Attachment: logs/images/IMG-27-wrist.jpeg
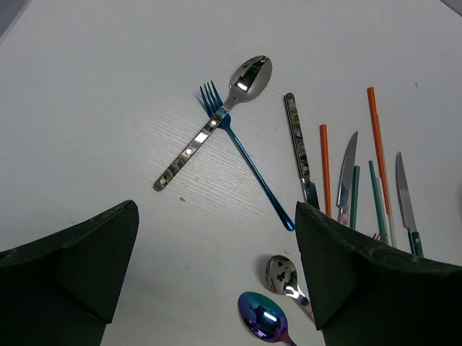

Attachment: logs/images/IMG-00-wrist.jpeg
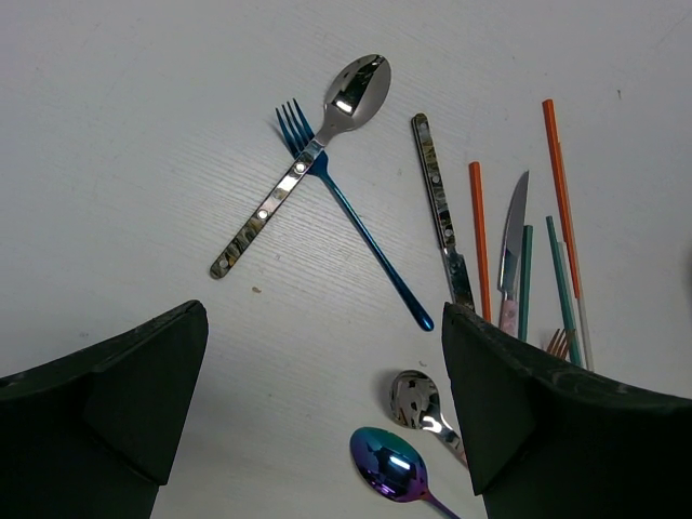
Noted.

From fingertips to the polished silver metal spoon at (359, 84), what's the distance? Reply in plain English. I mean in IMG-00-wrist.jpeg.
From the fingertips, the distance to the polished silver metal spoon at (359, 84) comes to 23.7 centimetres.
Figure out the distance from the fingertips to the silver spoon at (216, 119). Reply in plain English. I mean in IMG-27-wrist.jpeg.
Distance from the claw tips to the silver spoon at (216, 119) is estimated at 21.6 centimetres.
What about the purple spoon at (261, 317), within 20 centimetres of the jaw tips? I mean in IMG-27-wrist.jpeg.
no
